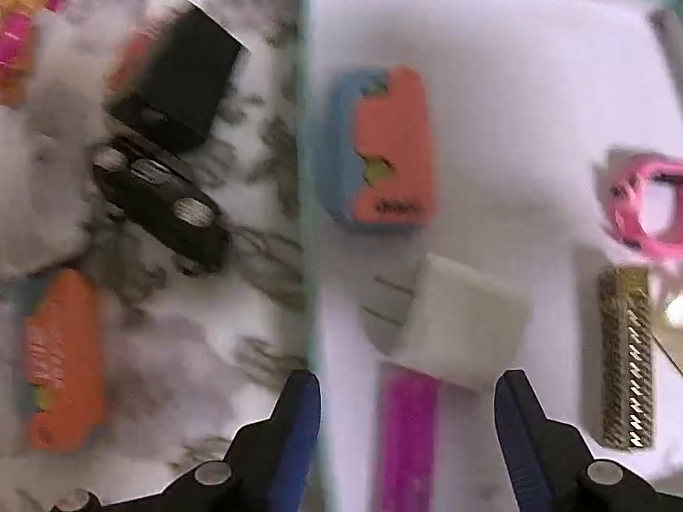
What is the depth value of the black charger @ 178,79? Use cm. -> Approx. 16.1 cm.
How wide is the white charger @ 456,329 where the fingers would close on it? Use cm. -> Approx. 4.3 cm.
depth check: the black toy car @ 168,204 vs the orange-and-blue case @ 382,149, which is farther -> The orange-and-blue case.
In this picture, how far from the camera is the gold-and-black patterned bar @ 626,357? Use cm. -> Approx. 18.3 cm.
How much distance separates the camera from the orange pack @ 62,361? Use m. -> Approx. 0.143 m.
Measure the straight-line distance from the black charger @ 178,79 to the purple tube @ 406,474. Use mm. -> Approx. 173 mm.
